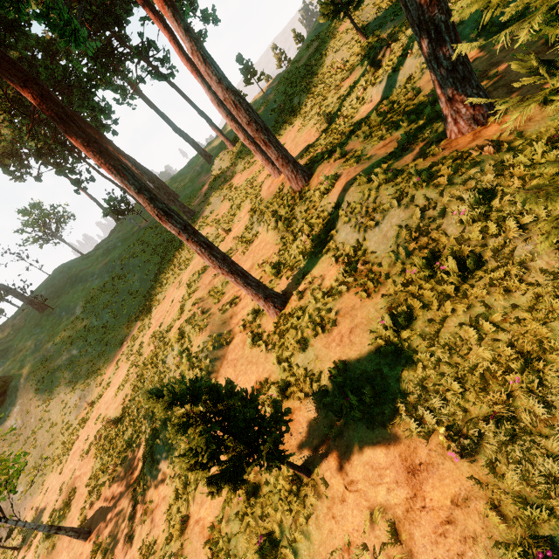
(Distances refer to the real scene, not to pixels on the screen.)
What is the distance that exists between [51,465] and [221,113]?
29.1 metres

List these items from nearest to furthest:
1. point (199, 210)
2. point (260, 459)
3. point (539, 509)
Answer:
point (539, 509) → point (260, 459) → point (199, 210)

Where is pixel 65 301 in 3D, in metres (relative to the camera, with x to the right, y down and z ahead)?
(-27.20, 2.84, 35.59)

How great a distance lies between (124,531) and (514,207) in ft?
51.1

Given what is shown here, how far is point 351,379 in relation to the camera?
233 inches

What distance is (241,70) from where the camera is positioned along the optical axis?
141ft

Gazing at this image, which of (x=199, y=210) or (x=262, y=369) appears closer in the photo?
(x=262, y=369)

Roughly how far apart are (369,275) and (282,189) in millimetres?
9216

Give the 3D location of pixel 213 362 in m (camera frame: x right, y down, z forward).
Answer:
(-2.48, 3.10, 10.50)

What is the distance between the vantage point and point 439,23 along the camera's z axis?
6.04 m

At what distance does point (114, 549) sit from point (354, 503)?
36.1ft

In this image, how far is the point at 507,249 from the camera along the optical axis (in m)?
4.90

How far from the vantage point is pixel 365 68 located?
53.2 ft

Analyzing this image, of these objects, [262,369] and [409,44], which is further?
[409,44]

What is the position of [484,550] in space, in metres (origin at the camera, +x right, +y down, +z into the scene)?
(2.51, 3.33, 3.43)

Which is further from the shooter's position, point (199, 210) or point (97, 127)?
point (97, 127)

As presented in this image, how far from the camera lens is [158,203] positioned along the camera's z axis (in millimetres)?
7543

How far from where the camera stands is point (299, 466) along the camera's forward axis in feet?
18.2

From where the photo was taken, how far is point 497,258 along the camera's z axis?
495 cm

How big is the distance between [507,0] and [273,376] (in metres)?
8.05

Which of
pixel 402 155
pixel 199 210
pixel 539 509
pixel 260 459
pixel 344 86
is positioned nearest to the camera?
pixel 539 509

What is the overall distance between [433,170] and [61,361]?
116 ft

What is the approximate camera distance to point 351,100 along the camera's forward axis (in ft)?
51.3
